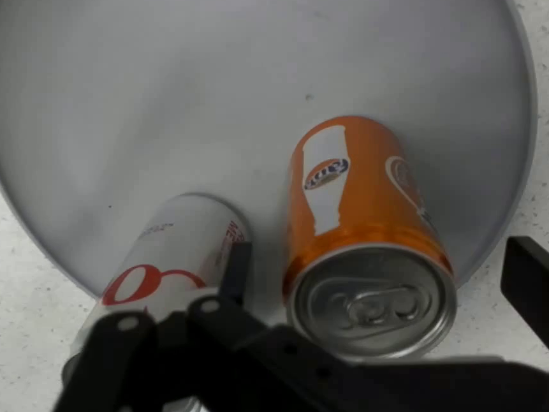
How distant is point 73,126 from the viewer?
241mm

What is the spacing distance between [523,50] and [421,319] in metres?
0.119

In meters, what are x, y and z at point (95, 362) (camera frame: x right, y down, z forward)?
(-0.035, 0.031, 0.094)

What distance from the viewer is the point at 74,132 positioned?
24.3cm

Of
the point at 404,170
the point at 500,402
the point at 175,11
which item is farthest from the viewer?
the point at 175,11

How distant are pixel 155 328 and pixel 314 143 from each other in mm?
121

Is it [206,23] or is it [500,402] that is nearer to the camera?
[500,402]

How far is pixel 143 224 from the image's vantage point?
269 mm

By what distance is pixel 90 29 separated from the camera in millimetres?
214

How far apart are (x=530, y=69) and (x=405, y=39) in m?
0.053

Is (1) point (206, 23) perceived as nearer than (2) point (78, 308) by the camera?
Yes

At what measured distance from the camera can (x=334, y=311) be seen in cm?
15.5

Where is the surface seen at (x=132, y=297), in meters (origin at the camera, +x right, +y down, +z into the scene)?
(-0.055, 0.036, 0.183)

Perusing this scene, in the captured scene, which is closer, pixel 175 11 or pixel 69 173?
pixel 175 11

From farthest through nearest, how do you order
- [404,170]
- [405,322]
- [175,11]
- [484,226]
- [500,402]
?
[484,226] > [175,11] > [404,170] > [405,322] > [500,402]

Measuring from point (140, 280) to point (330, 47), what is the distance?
129 mm

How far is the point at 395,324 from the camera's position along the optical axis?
0.155m

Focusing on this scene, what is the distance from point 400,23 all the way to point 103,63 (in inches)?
5.38

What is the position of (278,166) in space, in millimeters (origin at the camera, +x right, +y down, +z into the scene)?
(2, -21, 240)

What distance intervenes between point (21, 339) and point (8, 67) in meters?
0.204

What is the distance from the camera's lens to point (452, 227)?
0.242 meters

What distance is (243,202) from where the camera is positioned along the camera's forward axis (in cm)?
25.3

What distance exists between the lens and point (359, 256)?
147 millimetres
